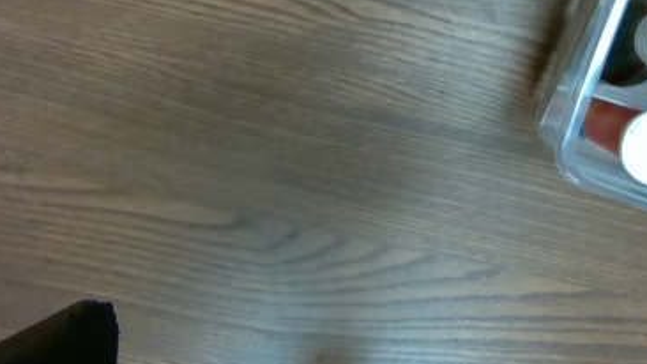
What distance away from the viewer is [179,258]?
42.0 cm

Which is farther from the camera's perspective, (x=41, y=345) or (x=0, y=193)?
(x=0, y=193)

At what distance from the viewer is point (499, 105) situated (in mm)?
372

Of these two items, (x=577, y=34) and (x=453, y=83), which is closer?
(x=577, y=34)

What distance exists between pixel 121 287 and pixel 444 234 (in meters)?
0.230

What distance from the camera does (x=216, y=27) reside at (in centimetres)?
38.0

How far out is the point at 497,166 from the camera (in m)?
0.382

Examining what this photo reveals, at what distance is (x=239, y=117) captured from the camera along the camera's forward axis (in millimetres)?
392

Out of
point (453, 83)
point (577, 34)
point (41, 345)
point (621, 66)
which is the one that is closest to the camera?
point (41, 345)

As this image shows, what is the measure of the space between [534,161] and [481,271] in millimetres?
86

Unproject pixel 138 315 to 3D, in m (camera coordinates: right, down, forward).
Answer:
(-0.129, 0.093, 0.432)

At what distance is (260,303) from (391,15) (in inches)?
8.64

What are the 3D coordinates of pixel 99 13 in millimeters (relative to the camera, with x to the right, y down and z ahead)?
(-146, -111, 386)

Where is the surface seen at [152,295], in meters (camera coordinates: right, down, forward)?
(-0.118, 0.079, 0.428)

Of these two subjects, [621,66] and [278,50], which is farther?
[278,50]

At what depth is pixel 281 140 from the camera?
0.393m

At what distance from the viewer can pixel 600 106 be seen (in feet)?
0.931

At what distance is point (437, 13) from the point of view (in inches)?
14.28

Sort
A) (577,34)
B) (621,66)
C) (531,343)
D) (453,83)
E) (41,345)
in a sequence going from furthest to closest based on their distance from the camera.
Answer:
(531,343) > (453,83) > (577,34) > (621,66) > (41,345)

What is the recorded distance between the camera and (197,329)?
0.431 meters

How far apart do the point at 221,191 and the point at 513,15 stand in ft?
0.752

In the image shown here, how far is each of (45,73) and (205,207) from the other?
13.8 centimetres

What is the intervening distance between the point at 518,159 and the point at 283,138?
160 mm
